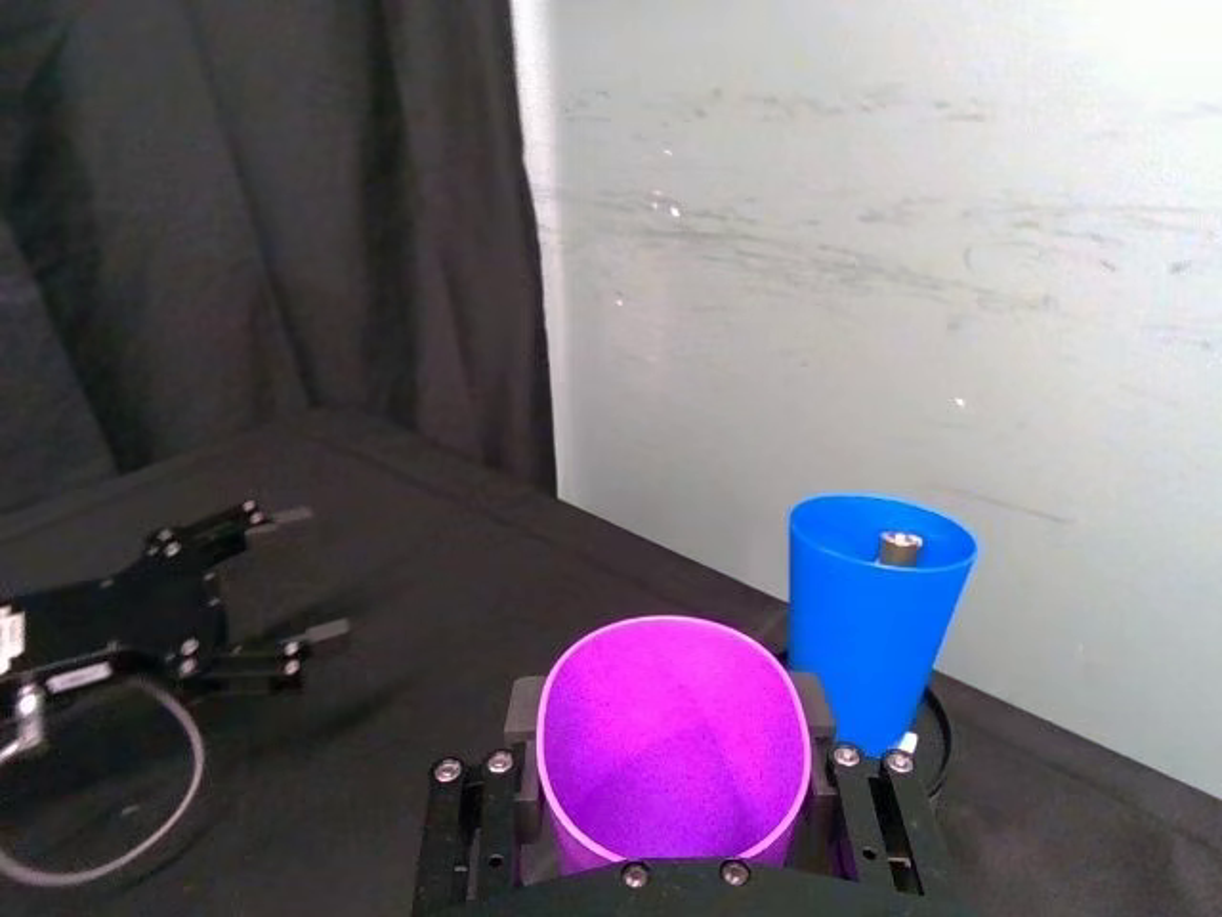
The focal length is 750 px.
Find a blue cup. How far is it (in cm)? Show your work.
Location: (867, 619)
Opposite edges: (792, 591), (938, 647)
Apparent size = √((938 − 792)² + (647 − 591)²) = 156 px
Physical size ≈ 5.1 cm
Depth = focal length × physical size / apparent size = 750 × 5.1 / 156 = 24.5 cm
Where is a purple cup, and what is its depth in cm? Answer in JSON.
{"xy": [673, 725], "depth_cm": 16.7}
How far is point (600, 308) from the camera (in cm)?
92.0
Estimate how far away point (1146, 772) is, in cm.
37.3
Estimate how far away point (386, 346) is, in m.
0.874
